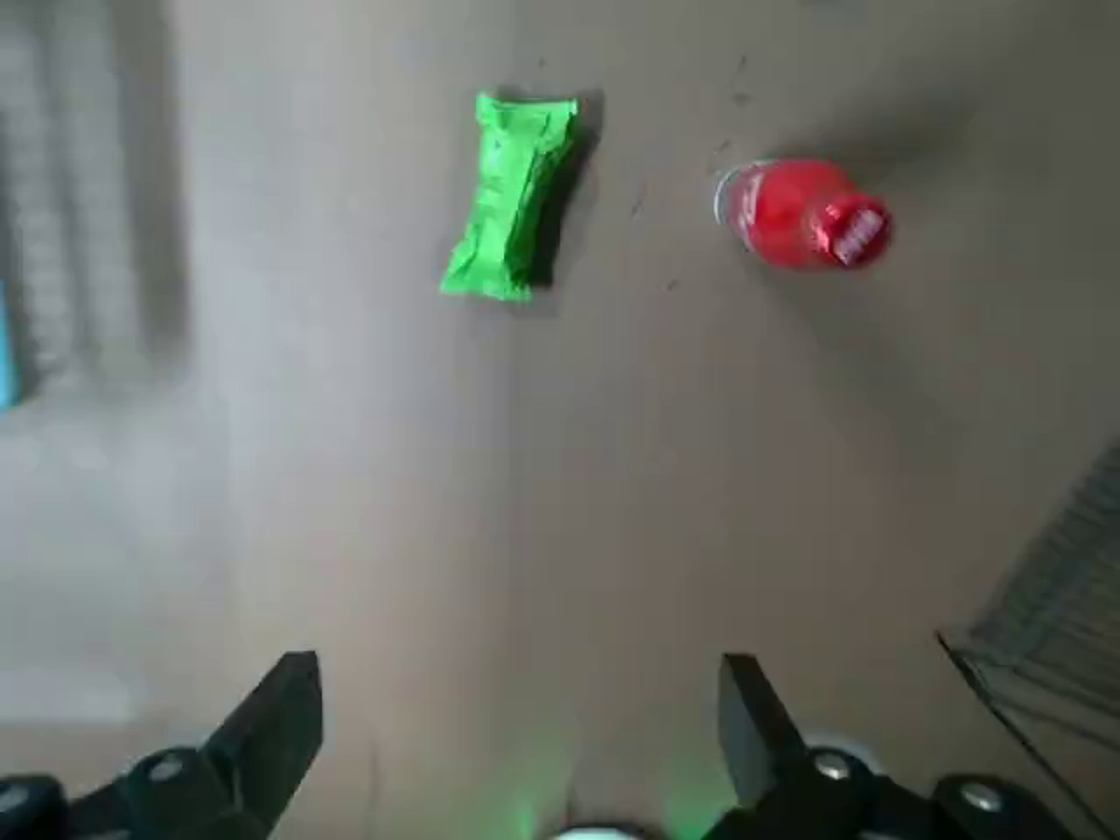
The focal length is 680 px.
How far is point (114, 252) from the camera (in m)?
0.461
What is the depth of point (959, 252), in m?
0.425
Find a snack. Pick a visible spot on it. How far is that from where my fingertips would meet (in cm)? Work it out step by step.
Where the fingertips would meet: pixel (525, 660), depth: about 15.6 cm
Snack: pixel (506, 195), depth: about 39.1 cm
Forward = object depth - fingertip depth = 39.1 - 15.6 = 23.5 cm
Right of the fingertips: about -2.4 cm
Down from the fingertips: about -18.6 cm
Total distance = sqrt(forward^2 + right^2 + down^2) = sqrt(23.5^2 + (-2.4)^2 + (-18.6)^2) = 30.1 cm
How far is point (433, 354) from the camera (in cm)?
47.2
